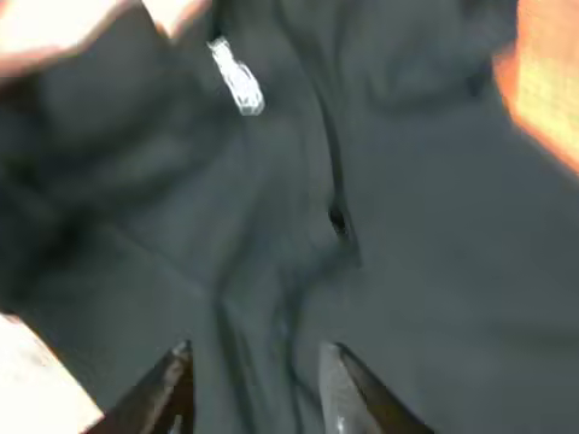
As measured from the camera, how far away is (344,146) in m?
0.251

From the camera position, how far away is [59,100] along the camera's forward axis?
0.831 ft

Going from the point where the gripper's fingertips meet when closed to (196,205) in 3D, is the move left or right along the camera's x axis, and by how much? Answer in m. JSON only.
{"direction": "left", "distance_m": 0.053}

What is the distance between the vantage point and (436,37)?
26.3cm

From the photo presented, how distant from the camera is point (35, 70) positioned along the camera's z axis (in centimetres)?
25.6

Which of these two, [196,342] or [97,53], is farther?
[97,53]

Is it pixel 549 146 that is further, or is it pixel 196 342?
pixel 549 146

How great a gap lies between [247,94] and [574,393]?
264 mm

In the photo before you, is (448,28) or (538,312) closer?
(538,312)

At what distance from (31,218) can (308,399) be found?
206mm

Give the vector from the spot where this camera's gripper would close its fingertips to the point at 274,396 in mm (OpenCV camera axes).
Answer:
(-3, 70, 133)

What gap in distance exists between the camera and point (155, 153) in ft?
0.816

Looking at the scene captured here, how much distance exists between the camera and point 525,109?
25.7cm

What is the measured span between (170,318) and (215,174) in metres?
0.093

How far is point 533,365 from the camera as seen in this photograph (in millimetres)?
233

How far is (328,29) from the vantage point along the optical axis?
0.263m

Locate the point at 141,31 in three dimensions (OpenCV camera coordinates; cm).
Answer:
(-10.2, -12.7, 26.2)

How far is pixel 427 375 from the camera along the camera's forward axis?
0.759ft

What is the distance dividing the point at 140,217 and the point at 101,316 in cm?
6.5

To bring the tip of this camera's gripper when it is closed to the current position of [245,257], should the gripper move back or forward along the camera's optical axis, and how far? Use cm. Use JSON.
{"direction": "forward", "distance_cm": 14.5}

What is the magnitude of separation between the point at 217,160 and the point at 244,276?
7.5cm

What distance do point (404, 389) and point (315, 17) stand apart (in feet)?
0.797

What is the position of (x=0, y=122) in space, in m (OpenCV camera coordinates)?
(-0.195, -0.064, 0.250)

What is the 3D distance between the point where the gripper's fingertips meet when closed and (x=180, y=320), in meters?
0.154

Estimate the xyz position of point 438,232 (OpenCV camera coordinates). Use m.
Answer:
(0.090, 0.009, 0.244)
